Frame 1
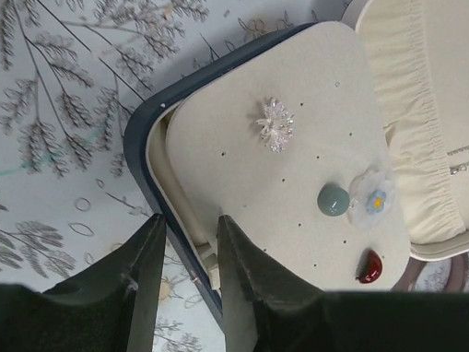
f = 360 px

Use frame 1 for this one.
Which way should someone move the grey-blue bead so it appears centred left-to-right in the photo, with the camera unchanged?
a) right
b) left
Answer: b
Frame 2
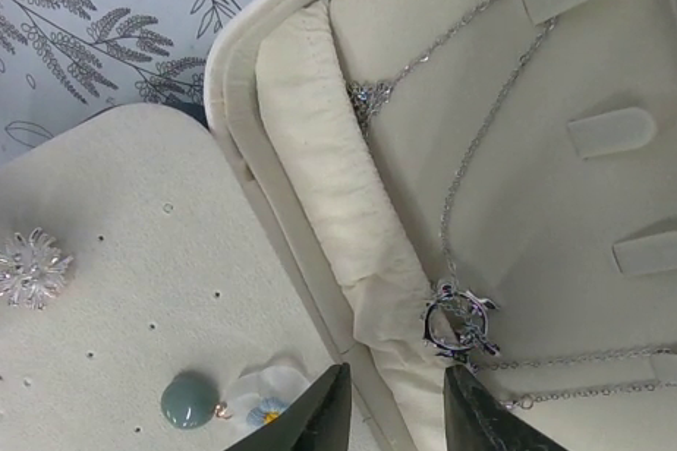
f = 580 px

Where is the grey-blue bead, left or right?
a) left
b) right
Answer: a
